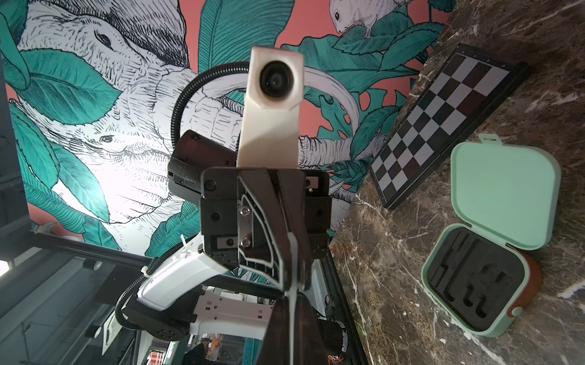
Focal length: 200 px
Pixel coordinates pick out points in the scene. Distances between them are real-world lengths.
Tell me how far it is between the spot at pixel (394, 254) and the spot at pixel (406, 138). 22.7 centimeters
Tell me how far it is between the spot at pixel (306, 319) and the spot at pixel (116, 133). 70.5 centimeters
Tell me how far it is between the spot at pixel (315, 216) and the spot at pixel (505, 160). 21.4 centimeters
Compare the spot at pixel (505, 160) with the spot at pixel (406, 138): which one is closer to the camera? the spot at pixel (505, 160)
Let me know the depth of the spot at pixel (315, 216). 17.8 centimeters
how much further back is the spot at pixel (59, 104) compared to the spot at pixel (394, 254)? 10.4 centimeters
